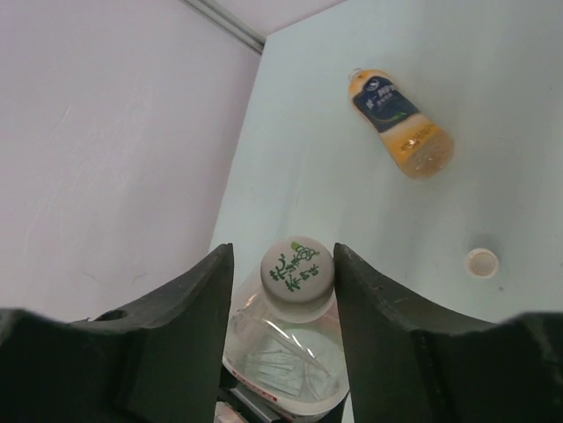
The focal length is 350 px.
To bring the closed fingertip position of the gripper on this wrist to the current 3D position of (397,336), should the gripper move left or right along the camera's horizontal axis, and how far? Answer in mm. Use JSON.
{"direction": "right", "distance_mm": 22}

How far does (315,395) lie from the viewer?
16.5cm

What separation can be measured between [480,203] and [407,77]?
222 millimetres

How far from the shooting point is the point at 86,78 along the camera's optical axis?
2.081ft

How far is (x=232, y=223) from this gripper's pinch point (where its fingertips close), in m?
0.599

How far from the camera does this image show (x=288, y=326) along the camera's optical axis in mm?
153

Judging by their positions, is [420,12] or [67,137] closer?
[420,12]

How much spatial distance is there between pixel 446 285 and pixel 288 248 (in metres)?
0.317

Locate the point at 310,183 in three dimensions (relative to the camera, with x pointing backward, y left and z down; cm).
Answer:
(-59.5, -4.3, -5.1)

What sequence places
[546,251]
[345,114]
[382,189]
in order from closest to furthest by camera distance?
1. [546,251]
2. [382,189]
3. [345,114]

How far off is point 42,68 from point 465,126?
681 millimetres

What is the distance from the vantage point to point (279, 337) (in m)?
0.158

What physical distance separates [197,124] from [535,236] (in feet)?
2.220

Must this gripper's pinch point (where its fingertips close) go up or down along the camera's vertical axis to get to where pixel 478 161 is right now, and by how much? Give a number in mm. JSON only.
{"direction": "up", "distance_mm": 77}

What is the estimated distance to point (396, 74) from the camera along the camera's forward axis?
515 millimetres

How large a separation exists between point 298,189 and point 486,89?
1.037 ft

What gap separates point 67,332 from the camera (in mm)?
42

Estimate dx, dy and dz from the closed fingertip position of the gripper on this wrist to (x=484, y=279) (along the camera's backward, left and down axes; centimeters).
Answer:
(-21.6, -21.4, 5.4)

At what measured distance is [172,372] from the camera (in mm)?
74

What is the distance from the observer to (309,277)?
134 millimetres

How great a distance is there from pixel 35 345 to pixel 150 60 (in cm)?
78.4

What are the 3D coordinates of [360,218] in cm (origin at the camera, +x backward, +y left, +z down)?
(-50.2, -10.9, 0.7)

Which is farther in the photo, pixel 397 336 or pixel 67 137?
pixel 67 137

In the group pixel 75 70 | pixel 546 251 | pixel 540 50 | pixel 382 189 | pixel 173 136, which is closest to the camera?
pixel 546 251

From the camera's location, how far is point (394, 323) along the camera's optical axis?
68mm

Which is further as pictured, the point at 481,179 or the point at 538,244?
the point at 481,179

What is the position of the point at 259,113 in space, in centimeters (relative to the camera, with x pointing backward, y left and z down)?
(-76.4, 5.8, -22.2)
